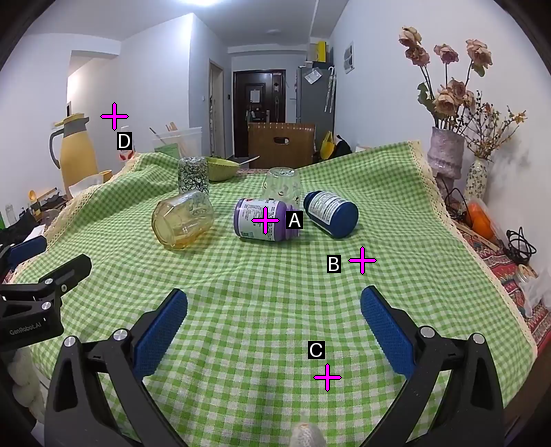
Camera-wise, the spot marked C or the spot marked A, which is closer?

The spot marked C.

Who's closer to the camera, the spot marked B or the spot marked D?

The spot marked B.

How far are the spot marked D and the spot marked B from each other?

376.3 centimeters.

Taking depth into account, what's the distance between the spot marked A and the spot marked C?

22.2 centimeters.

